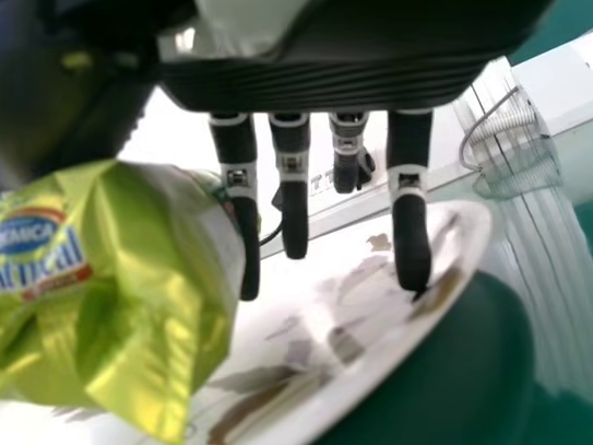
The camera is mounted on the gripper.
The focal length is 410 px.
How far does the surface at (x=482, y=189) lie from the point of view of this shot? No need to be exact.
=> 367 millimeters
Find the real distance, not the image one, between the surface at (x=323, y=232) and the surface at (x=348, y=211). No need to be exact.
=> 43 millimeters
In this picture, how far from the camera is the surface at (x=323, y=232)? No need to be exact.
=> 515 millimeters
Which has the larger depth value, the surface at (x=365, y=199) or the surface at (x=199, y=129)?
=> the surface at (x=199, y=129)
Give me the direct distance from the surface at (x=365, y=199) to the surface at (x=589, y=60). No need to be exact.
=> 321 millimeters
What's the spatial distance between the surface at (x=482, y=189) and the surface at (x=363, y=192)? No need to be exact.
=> 157 millimeters
